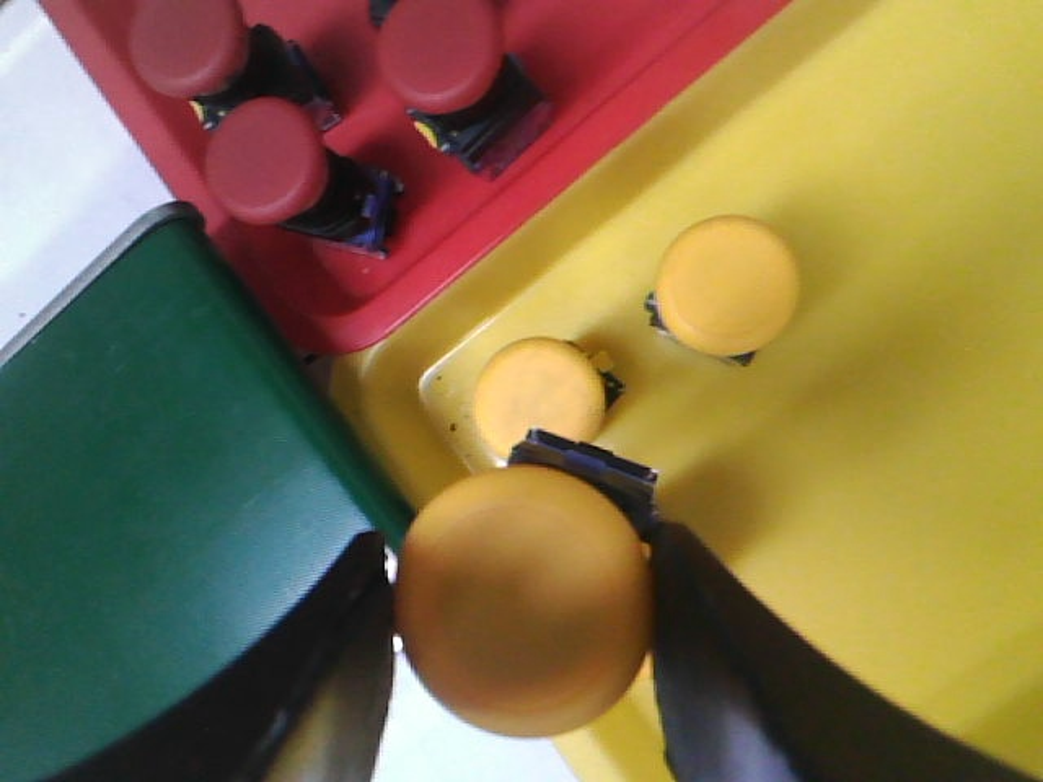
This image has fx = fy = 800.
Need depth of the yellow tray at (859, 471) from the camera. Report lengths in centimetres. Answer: ~28.2 cm
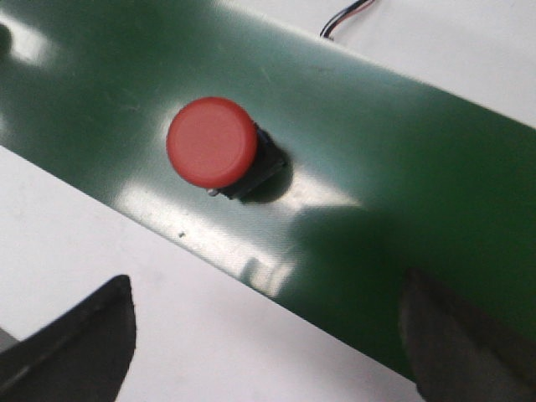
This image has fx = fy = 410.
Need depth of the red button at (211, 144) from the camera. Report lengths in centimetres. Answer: ~15.1 cm
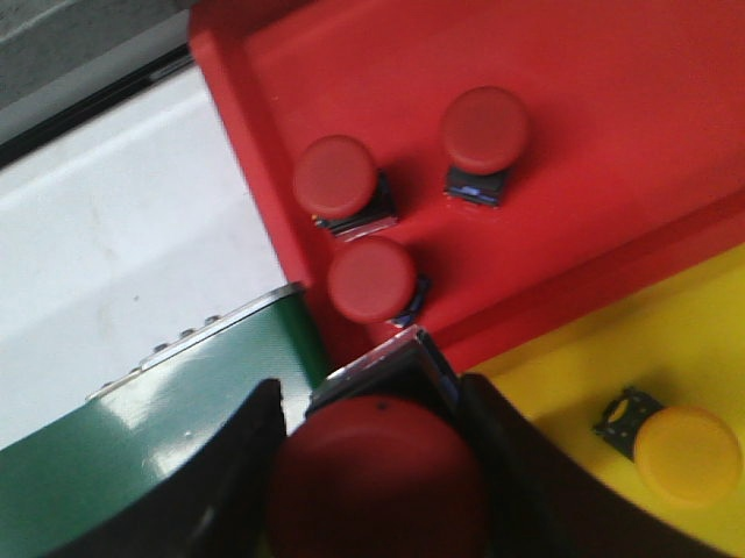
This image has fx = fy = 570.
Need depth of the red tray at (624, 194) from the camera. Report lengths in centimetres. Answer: ~30.5 cm
